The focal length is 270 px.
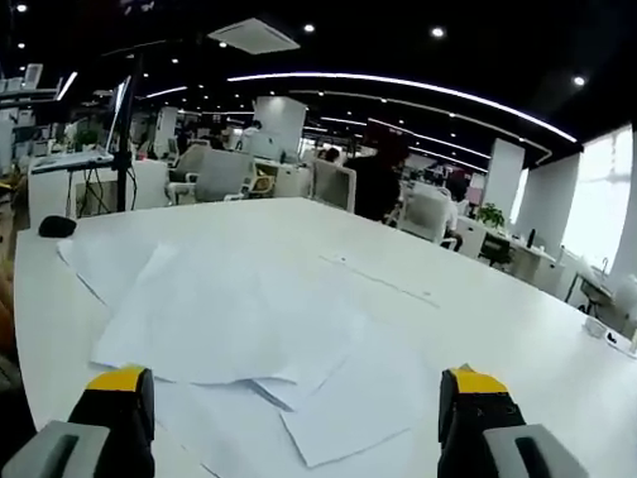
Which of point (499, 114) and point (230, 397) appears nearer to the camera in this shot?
point (230, 397)

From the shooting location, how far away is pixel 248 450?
148mm

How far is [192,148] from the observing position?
9.355 feet

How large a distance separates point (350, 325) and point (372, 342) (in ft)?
0.129

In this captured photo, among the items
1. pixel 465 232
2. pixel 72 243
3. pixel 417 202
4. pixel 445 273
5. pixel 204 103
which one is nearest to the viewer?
pixel 72 243

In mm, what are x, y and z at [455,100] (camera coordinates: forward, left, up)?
(4003, -2596, 2592)

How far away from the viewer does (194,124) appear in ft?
14.443

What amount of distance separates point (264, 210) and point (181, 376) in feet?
2.344

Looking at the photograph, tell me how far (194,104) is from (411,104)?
428.7 cm

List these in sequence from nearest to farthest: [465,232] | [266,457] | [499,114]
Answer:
[266,457], [465,232], [499,114]

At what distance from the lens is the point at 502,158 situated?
4.211 metres

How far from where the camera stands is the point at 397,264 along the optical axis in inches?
25.17

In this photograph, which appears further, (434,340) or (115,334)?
(434,340)

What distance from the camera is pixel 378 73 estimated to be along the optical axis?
365.1 centimetres

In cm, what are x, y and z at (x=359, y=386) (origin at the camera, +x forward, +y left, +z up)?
(24.1, -4.5, -15.0)

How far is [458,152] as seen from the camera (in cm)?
468.1

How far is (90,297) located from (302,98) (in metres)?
5.482

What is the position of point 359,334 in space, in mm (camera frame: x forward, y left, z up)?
(331, -55, -124)

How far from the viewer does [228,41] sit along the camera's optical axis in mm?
2720

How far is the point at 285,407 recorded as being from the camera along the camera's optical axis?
198 millimetres

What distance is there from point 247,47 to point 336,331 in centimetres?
401.9

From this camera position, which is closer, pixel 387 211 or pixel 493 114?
pixel 387 211

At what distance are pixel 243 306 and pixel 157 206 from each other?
6.845 feet
